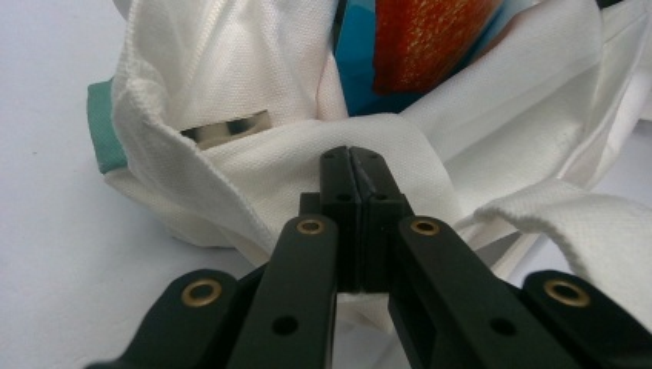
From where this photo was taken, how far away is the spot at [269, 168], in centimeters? 11
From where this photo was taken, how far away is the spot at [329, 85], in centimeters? 14
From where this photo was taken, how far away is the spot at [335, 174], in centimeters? 10
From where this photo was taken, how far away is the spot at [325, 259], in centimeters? 7
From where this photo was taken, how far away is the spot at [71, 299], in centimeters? 13
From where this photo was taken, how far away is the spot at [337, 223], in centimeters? 8
